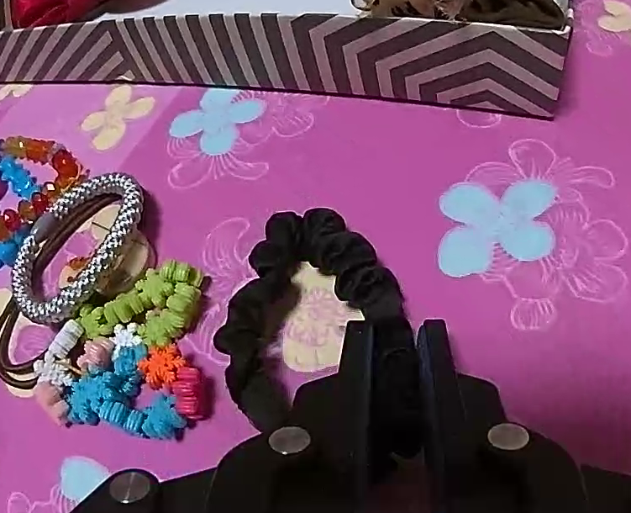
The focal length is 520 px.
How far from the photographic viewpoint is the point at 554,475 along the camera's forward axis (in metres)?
0.064

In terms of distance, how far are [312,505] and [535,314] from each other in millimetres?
85

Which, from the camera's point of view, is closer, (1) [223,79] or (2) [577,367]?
(2) [577,367]

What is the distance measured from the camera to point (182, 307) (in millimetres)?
143

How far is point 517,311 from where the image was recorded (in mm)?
130

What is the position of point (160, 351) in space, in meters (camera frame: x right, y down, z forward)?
(-0.042, 0.026, 0.135)

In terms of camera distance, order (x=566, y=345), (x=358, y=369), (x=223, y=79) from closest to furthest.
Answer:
(x=358, y=369)
(x=566, y=345)
(x=223, y=79)

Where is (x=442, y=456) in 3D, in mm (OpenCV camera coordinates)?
(19, 32, 75)

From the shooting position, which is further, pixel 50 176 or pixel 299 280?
pixel 50 176

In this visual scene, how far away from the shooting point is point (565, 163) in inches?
5.97

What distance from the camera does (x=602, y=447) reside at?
10.5cm

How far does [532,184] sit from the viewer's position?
0.492ft

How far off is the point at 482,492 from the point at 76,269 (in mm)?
142

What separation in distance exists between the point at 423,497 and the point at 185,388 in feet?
0.207

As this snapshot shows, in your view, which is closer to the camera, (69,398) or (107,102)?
(69,398)

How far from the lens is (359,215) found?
157mm

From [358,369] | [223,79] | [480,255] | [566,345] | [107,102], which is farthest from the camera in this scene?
[107,102]

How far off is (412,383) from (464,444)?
0.035 meters

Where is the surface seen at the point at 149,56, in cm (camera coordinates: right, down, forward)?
(-7.3, -8.3, 20.2)

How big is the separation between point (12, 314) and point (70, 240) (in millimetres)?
35

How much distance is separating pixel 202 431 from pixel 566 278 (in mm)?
107

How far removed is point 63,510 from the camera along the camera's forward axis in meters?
0.123

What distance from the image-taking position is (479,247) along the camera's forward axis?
14.3cm
